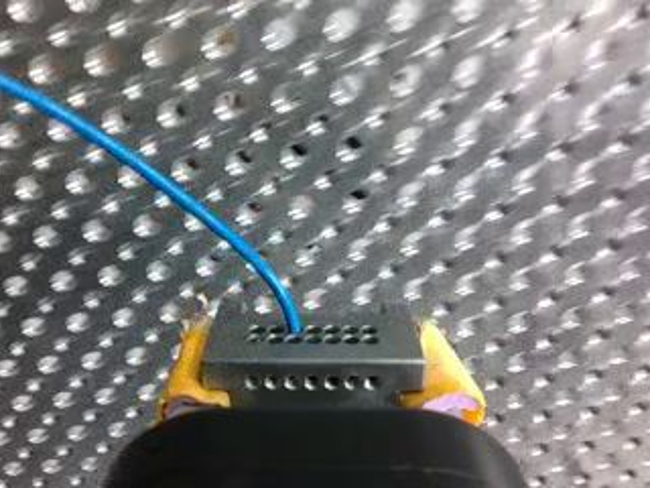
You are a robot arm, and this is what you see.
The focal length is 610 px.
- how about the table @ (531, 153), is it farther than 10 cm from the camera
[a] Yes
[b] No
- [a]
- Does the connector @ (313, 352) or point (553, 428) sit farther from the camera?
[a] the connector @ (313, 352)
[b] point (553, 428)
- [b]
- From this vantage point, how far off is point (315, 39)?
[a] 48 cm
[b] 20 cm
[c] 31 cm
- [b]
- Need the farther of point (395, 277) and point (484, 62) from the camera.
[a] point (395, 277)
[b] point (484, 62)
- [a]
- between point (592, 68) and point (51, 295) which is further from camera
[a] point (592, 68)
[b] point (51, 295)
- [b]
- Distance from camera to point (15, 147): does it exceed 40 cm?
[a] No
[b] Yes
- [a]
